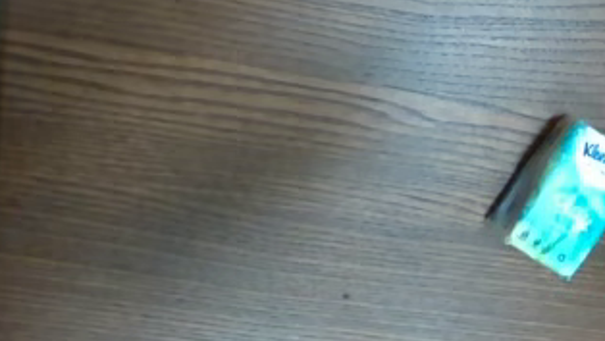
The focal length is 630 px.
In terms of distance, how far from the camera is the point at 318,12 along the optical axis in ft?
1.045

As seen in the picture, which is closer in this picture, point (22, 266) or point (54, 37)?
point (54, 37)

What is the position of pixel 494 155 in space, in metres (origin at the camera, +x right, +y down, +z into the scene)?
(0.104, -0.008, 0.330)

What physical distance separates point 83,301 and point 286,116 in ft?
0.471

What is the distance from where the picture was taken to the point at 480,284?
13.63 inches

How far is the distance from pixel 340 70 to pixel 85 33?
0.123 metres

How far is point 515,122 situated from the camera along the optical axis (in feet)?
1.070

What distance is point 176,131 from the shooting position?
33.4cm

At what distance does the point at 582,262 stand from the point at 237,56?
0.732 ft

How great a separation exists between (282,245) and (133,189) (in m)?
0.080

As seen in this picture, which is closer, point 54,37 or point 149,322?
point 54,37

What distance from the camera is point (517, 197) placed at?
323 millimetres

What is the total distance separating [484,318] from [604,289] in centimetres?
7.4

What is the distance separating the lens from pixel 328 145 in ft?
1.091

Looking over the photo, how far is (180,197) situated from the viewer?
0.341m

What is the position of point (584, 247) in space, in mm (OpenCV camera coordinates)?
(148, 41, 310)

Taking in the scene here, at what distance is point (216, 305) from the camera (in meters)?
0.353

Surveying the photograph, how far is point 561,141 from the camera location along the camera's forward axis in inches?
11.96

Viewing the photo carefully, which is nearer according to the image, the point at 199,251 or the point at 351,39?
the point at 351,39

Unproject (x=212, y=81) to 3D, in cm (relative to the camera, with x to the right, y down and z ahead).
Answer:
(-4.3, -4.5, 32.8)

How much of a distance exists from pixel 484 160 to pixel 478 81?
4.3 centimetres
